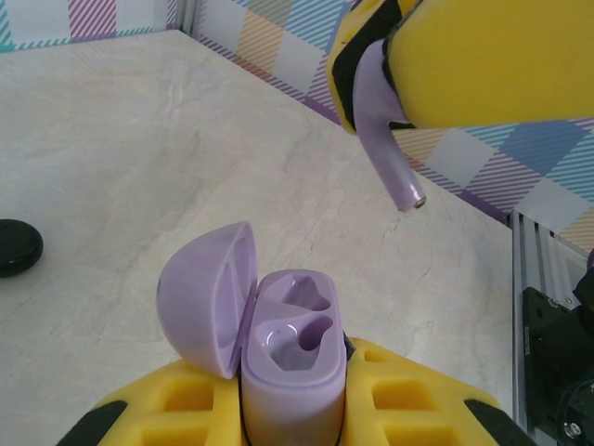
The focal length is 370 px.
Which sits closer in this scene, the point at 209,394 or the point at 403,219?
the point at 209,394

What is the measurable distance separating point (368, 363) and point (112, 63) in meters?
0.595

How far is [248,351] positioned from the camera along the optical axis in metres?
0.068

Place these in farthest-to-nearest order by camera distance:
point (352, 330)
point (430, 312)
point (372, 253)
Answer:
point (372, 253), point (430, 312), point (352, 330)

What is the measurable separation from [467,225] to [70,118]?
0.556m

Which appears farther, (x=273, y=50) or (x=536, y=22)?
(x=273, y=50)

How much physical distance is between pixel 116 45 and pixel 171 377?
640 mm

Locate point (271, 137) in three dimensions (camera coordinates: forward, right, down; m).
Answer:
(0.535, -0.030, -0.126)

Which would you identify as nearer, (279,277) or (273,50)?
(279,277)

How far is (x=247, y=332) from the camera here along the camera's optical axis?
0.250ft

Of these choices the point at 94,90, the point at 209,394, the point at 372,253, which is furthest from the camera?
the point at 94,90

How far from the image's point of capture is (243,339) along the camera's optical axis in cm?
7.4

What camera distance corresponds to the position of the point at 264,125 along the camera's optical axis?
55.5cm

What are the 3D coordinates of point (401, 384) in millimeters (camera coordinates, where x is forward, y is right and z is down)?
(67, 20, 30)

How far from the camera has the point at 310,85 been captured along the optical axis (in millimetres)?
713

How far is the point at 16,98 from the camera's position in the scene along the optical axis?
40.6 cm

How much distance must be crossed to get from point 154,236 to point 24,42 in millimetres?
396

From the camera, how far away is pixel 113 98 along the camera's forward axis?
0.468 m

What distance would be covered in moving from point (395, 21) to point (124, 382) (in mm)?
264

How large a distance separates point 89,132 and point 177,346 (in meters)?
0.421

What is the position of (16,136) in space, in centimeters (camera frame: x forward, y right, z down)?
(36.7, -28.0, -9.0)

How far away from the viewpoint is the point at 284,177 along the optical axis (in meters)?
0.479

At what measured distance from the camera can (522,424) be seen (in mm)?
333
